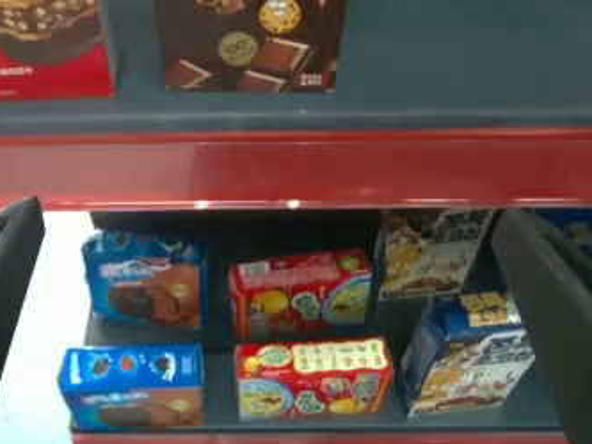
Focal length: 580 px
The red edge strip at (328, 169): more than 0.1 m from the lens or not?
yes
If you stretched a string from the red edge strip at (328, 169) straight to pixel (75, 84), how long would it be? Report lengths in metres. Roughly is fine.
0.13
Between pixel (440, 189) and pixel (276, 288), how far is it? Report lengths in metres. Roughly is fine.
0.34
